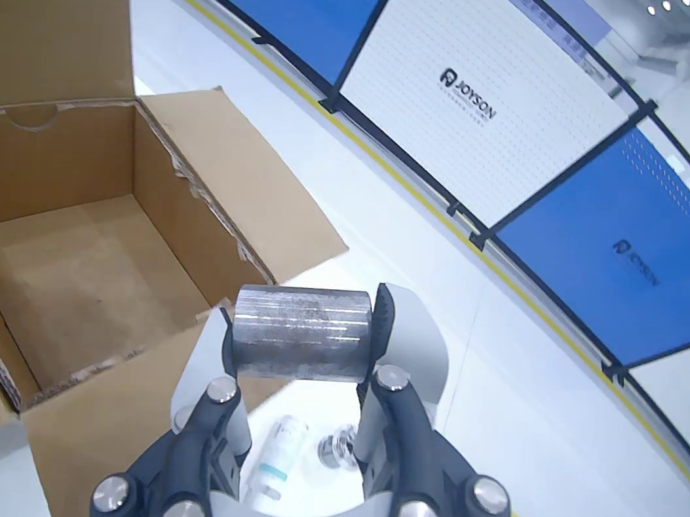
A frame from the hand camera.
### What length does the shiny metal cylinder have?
0.047 m

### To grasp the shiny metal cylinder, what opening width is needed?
0.033 m

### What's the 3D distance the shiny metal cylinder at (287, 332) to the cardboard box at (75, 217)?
0.463 m

